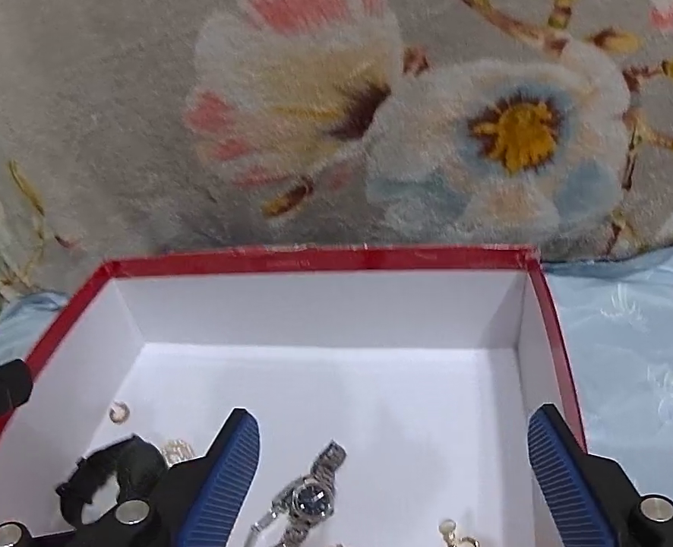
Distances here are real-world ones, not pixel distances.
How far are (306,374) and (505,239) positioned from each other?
20.4cm

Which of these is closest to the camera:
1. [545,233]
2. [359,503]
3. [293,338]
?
[359,503]

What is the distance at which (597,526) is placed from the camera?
6.4cm

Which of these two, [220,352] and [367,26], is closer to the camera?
[367,26]

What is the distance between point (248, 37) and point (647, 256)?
379 millimetres

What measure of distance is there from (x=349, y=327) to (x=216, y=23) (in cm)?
24.2

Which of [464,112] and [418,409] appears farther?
[464,112]

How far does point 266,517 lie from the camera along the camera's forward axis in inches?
9.67

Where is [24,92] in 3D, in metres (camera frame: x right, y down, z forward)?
(-0.296, -0.170, 0.346)

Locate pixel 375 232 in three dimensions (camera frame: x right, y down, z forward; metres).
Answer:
(0.034, -0.036, 0.417)

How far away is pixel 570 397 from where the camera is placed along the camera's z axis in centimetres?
18.5

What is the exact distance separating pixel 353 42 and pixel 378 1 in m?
0.035

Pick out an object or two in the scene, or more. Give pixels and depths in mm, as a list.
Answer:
- silver watch [294,508]: 241 mm

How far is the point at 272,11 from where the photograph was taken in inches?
11.30

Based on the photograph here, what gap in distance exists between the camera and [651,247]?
0.366 m

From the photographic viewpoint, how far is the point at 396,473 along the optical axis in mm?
260

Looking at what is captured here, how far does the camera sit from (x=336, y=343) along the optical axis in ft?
1.147

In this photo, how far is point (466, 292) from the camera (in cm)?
30.0
